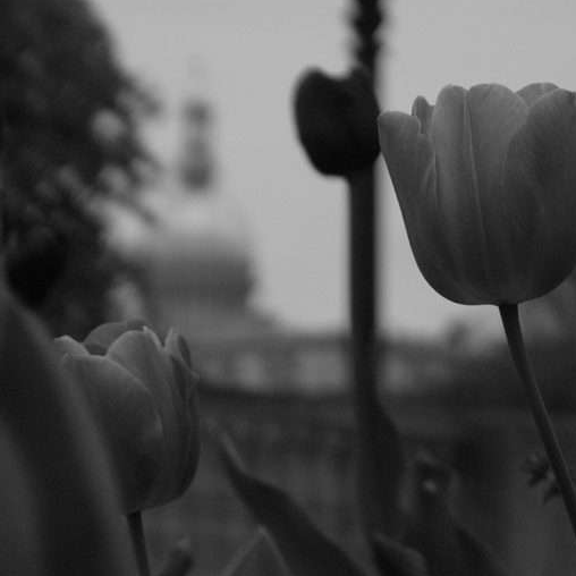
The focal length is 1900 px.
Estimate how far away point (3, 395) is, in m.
0.498
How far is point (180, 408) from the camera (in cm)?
62.6
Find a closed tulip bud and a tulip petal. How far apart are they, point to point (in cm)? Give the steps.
Closed tulip bud: pixel (496, 188), depth ≈ 60.6 cm
Tulip petal: pixel (474, 175), depth ≈ 61.0 cm
Gap across the image ≈ 0.8 cm
Depth gap = 61.0 - 60.6 = 0.4 cm
Distance = √(gap across the image² + depth gap²) = √(0.8² + 0.4²) = 0.9 cm
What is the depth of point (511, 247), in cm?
60.2
